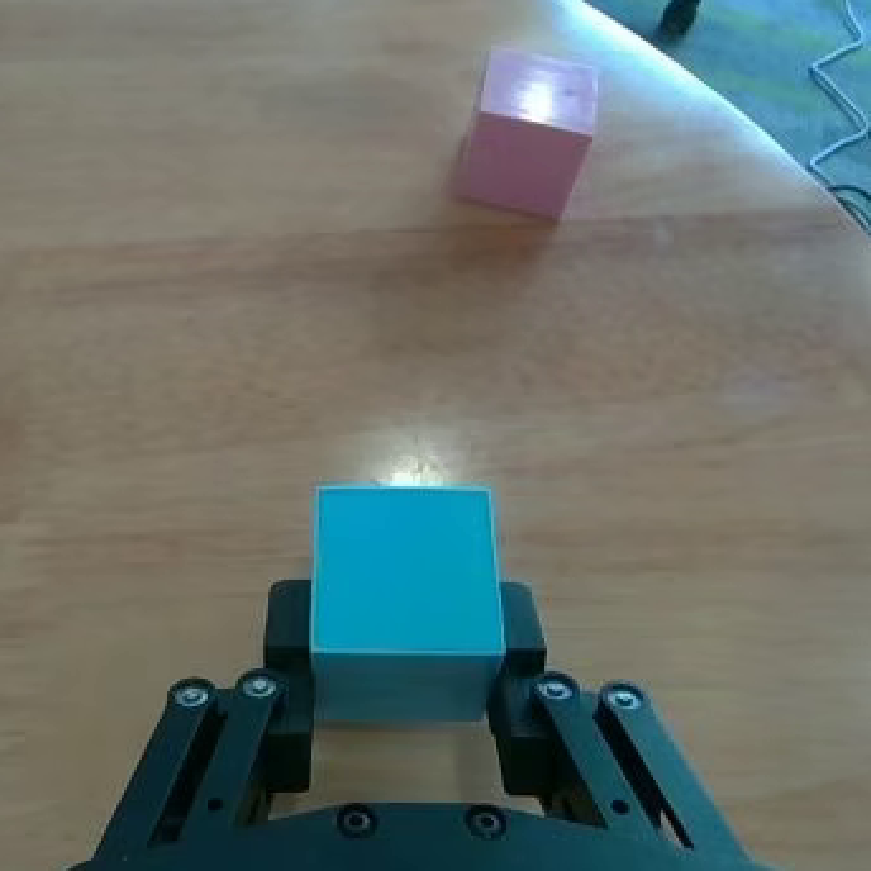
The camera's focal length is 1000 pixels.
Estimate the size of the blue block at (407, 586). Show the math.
Actual size ~ 3.9 cm
Edges: (407, 487), (407, 720)
Apparent size = 720 - 487 = 233 px
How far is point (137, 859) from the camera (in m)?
0.10
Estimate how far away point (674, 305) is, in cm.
26.0
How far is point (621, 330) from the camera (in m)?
0.25
